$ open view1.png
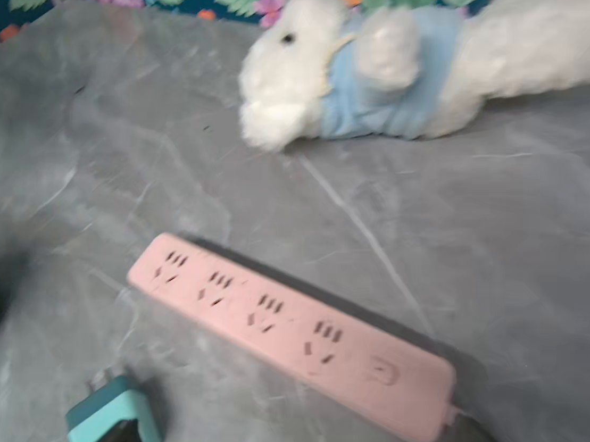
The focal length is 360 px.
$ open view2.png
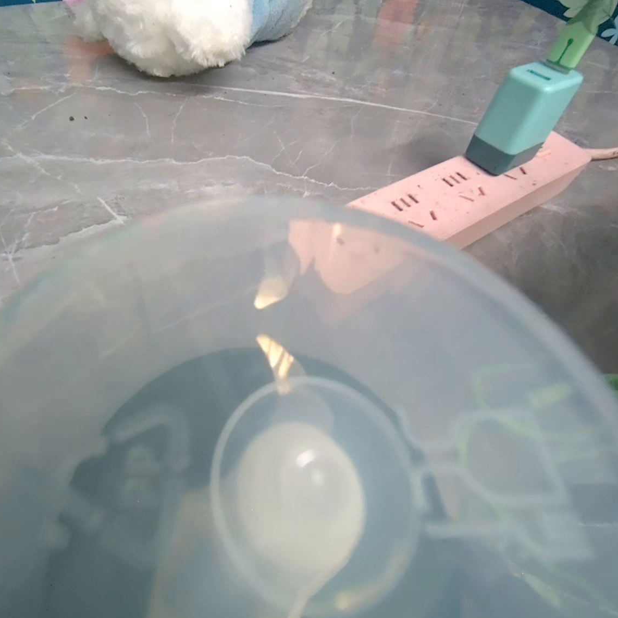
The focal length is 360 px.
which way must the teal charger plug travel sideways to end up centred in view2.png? left
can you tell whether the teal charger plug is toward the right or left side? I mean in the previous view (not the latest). left
